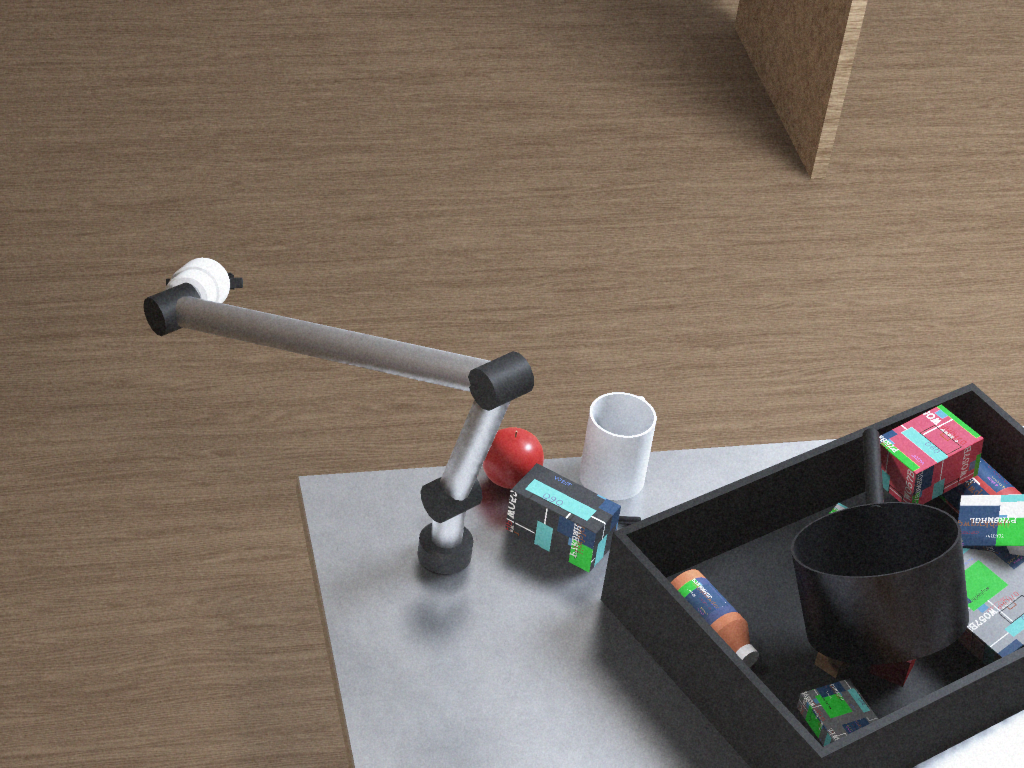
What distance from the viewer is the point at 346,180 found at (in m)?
4.496

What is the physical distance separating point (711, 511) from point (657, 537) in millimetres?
84

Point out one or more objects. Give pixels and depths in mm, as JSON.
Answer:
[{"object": "box", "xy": [835, 710], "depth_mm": 2667}]

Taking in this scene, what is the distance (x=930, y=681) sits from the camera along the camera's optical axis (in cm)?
275.5

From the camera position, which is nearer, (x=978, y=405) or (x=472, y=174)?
(x=978, y=405)

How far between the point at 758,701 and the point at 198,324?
0.830 metres

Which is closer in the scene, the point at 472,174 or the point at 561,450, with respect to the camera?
the point at 561,450

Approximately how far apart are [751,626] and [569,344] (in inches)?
57.09

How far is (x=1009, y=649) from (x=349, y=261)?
6.278ft

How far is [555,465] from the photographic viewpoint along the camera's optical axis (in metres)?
2.983

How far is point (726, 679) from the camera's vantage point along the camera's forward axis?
2.611 m

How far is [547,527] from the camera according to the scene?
111.67 inches

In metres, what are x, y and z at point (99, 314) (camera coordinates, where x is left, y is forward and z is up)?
(0.756, 4.109, 0.127)

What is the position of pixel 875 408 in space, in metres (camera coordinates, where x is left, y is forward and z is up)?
(-0.670, 4.132, -0.045)

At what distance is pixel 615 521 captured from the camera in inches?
111.91

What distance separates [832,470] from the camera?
114.86 inches

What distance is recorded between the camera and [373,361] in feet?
8.685

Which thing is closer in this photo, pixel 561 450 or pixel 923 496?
pixel 923 496
